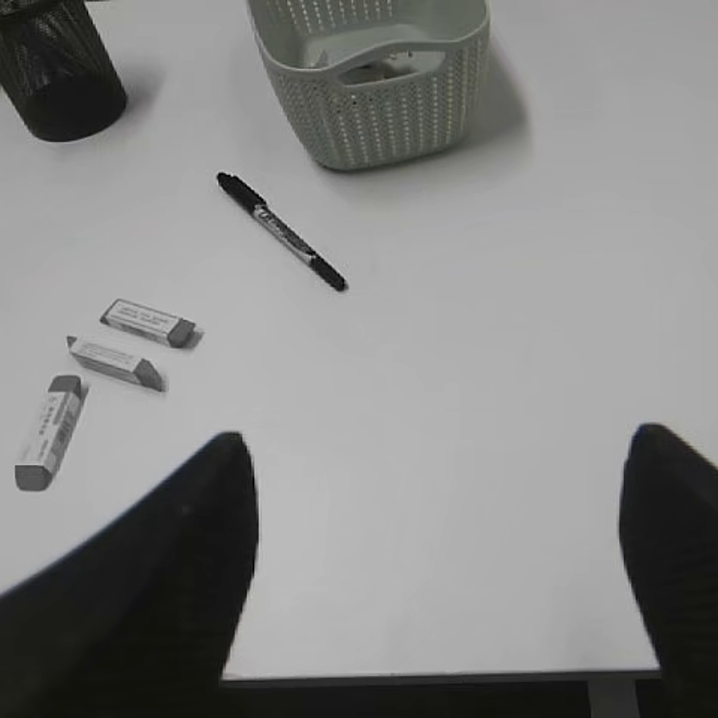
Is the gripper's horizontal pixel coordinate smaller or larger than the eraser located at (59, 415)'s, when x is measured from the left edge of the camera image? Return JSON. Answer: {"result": "larger"}
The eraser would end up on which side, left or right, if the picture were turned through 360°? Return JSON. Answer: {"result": "left"}
